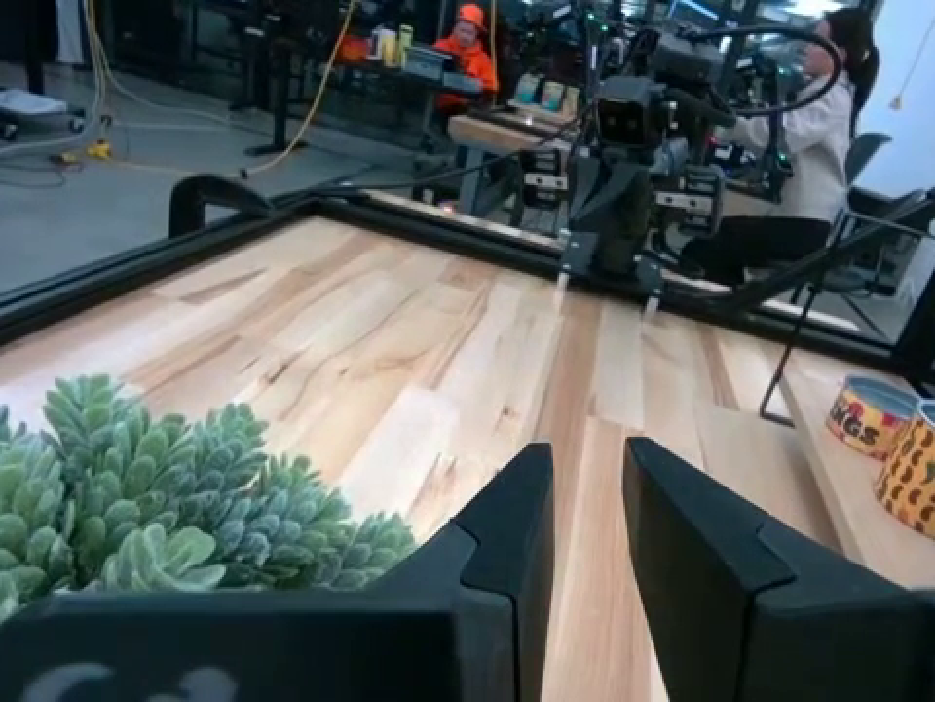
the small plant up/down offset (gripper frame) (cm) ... down by 1.6
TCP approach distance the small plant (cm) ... 1.5
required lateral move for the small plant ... left
